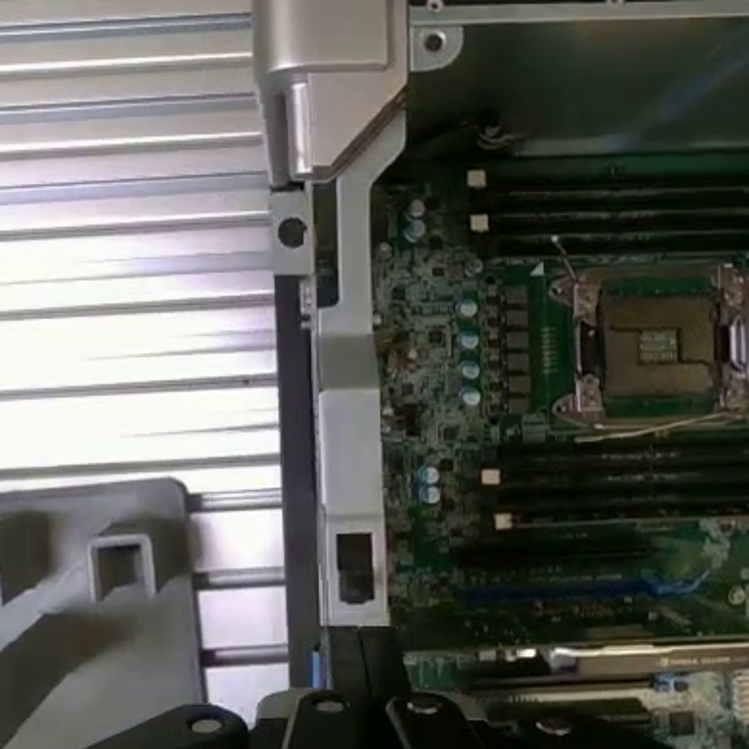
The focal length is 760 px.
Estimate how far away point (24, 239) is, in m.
0.375
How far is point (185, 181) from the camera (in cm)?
37.4
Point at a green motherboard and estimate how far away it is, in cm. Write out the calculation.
Position in the image: (652, 402)
Edges: (645, 156), (645, 713)
Size in the image = 713 − 156 = 557 px
Physical size ≈ 26.7 cm
Depth = focal length × physical size ÷ size in the image = 760 × 26.7 ÷ 557 = 36.4 cm
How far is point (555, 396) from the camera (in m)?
0.359
